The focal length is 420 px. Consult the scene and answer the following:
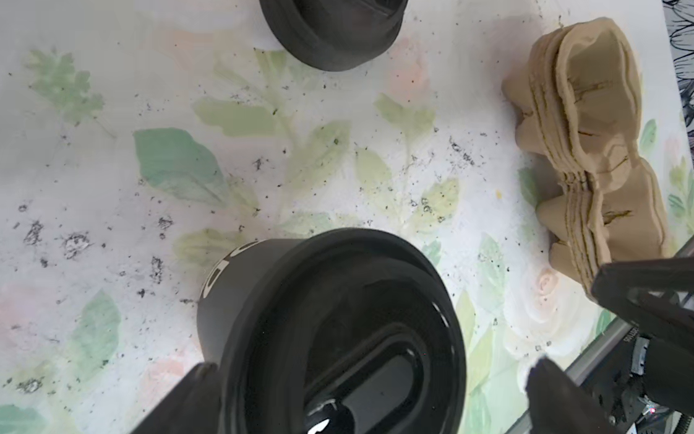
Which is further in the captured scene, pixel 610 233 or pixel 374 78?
pixel 610 233

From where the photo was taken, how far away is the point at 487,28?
1.078 feet

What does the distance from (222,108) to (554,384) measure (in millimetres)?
200

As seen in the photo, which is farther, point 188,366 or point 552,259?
point 552,259

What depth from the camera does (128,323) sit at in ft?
0.709

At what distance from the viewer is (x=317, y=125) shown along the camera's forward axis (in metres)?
0.257

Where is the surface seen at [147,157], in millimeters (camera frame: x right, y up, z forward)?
(-99, 29, 214)

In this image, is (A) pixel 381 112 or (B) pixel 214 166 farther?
(A) pixel 381 112

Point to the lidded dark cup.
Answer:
(229, 306)

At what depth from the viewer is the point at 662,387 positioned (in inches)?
15.65

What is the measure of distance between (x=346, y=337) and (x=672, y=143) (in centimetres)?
57.4

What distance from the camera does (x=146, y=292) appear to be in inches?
8.61

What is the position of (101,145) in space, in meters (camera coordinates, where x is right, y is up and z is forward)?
(-0.116, 0.033, 0.204)

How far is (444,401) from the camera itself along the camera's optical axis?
14.9cm

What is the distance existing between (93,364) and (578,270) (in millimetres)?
320

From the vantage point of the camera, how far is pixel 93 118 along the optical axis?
0.202 metres

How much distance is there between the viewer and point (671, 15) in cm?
55.0

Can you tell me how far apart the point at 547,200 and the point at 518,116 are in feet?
0.246
